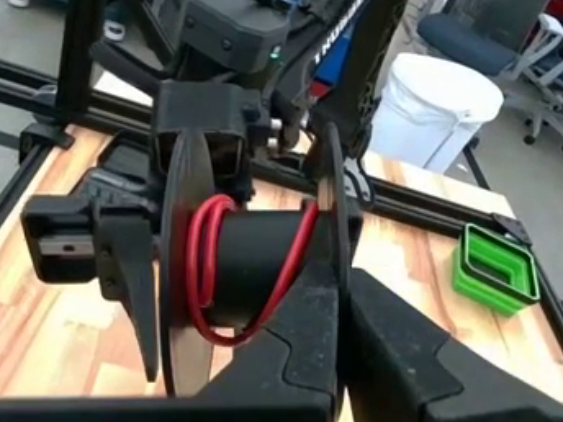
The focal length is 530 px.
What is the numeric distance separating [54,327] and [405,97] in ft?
5.211

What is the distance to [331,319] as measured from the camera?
0.079 meters

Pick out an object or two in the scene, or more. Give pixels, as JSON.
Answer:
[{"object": "small black spool", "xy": [239, 267]}]

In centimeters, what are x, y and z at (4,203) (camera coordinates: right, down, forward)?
(-30.1, -0.8, 57.7)

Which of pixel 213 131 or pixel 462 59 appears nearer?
pixel 213 131

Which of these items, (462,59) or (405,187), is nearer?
(405,187)

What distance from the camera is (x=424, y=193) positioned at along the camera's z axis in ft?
2.874

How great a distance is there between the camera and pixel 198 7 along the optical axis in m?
0.315

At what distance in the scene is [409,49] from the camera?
2.941 m

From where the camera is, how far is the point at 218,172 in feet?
0.980

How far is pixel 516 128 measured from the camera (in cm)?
355.3

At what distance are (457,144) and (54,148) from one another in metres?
1.645

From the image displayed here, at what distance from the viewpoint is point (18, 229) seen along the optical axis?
1.828 ft

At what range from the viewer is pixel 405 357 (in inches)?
2.69

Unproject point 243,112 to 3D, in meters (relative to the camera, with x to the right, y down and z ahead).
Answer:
(-0.020, -0.051, 0.272)

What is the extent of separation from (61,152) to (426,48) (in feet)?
8.545

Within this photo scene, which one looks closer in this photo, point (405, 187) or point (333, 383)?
point (333, 383)

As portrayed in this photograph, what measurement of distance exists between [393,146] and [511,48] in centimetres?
136.4
